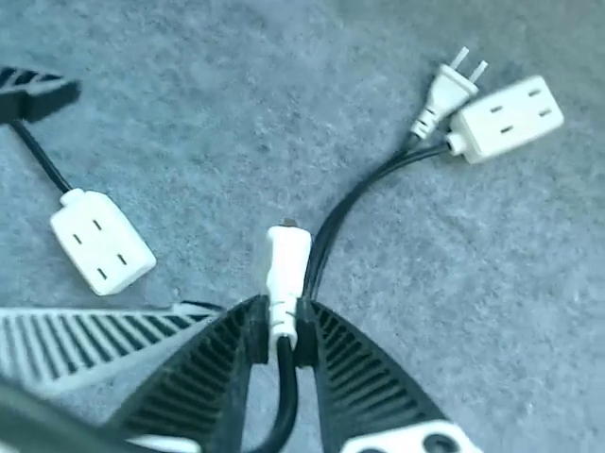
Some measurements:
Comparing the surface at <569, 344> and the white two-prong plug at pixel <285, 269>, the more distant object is the surface at <569, 344>.
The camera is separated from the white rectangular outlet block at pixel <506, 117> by 22cm.
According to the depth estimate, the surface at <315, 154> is 24cm from the camera.
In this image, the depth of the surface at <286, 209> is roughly 24cm.
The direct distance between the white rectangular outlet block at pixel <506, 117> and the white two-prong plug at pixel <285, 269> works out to 15cm.
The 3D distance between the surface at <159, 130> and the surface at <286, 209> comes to 8cm.
